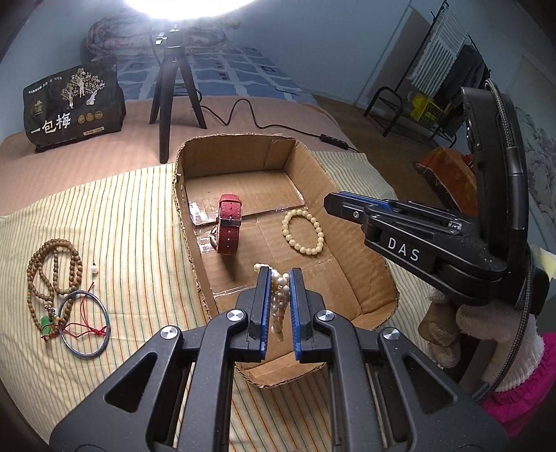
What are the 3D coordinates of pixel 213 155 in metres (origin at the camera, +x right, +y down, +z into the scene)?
(-0.085, -0.083, 0.259)

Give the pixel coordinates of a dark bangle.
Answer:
(84,323)

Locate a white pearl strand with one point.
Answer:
(279, 299)

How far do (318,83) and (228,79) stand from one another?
1320 millimetres

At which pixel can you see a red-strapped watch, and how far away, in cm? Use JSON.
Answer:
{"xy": [227, 224], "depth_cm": 18.3}

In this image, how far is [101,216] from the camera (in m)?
0.197

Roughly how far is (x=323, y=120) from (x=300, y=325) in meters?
0.563

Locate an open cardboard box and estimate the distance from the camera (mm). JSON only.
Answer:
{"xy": [314, 163], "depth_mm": 275}

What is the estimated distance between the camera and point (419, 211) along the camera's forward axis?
0.144 meters

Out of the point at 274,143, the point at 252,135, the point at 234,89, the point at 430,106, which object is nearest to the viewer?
the point at 252,135

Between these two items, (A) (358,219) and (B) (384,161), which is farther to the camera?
(B) (384,161)

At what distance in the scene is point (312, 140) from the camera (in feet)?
1.432

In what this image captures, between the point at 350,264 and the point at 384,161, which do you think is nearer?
the point at 350,264

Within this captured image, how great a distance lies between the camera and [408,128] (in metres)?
2.022

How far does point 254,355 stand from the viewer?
63mm

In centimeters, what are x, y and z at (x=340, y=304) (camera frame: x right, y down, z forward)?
(7.0, 9.6, 22.3)

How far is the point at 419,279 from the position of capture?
0.291 m

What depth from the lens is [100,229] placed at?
18.8 centimetres

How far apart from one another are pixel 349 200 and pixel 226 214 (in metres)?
0.104

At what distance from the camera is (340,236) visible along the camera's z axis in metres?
0.252

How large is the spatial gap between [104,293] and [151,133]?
0.286 metres

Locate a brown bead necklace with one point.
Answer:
(52, 271)

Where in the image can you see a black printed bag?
(73, 104)
